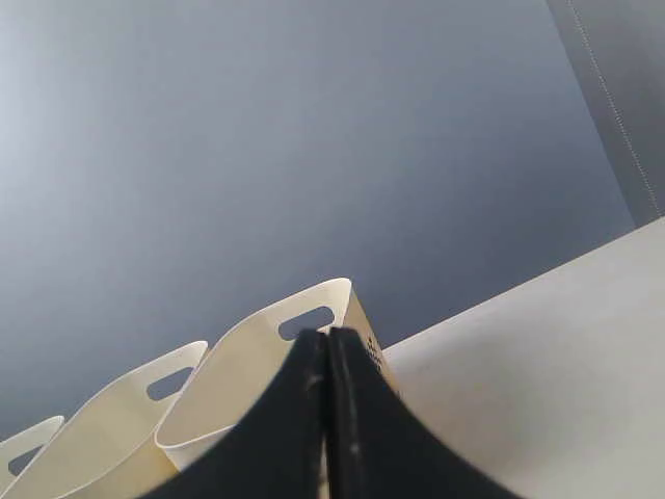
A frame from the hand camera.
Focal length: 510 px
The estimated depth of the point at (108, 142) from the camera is 38 inches.
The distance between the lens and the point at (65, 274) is 40 inches.
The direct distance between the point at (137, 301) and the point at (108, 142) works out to 12 inches.
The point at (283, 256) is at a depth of 40 inches.
